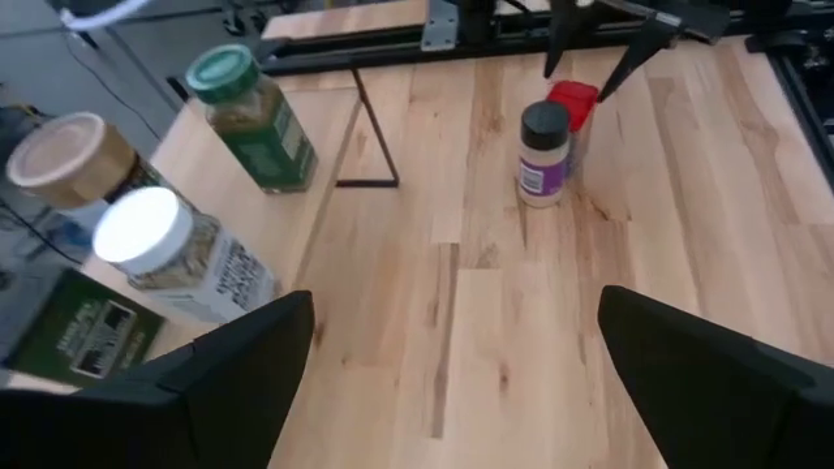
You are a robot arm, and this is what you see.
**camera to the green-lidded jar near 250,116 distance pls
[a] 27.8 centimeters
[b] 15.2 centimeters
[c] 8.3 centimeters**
[a]

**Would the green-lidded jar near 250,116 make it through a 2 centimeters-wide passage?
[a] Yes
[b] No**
[b]

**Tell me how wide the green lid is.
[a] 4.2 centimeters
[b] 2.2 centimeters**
[a]

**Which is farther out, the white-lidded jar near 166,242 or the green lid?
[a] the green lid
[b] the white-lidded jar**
[a]

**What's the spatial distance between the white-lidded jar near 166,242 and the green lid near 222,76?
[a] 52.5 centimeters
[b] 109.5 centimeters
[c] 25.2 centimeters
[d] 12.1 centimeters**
[d]

